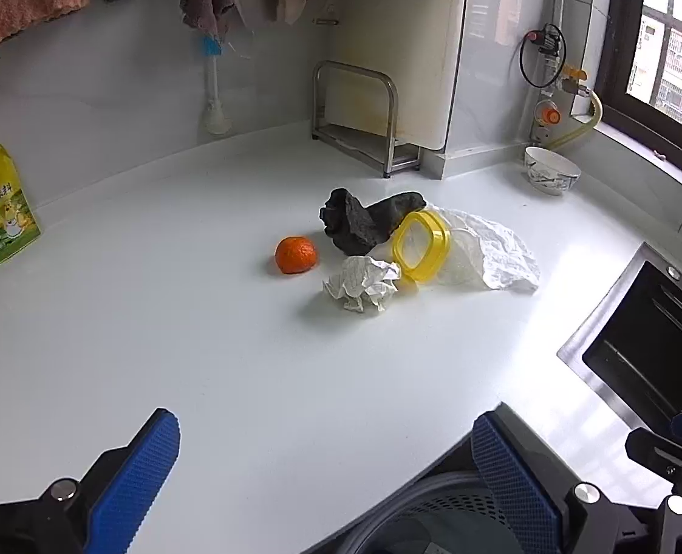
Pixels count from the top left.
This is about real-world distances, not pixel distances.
Can you estimate how far the spot at (183, 434) is from the spot at (512, 151)?
Answer: 76.8 cm
The spot at (65, 66) closer than 30 cm to the lens?
Answer: no
From the camera's point of view, is the spot at (436, 106) or the spot at (183, 434) farther away?
Answer: the spot at (436, 106)
Which one is more in the foreground, the spot at (365, 133) or the spot at (585, 242)?
Answer: the spot at (585, 242)
What's the distance from my viewpoint to the spot at (512, 151)?
Answer: 70.0 cm
Depth to the spot at (62, 256), please.
Answer: 41.3 cm
How far does the spot at (585, 242) sit from the spot at (62, 256)?
Answer: 78.3 cm
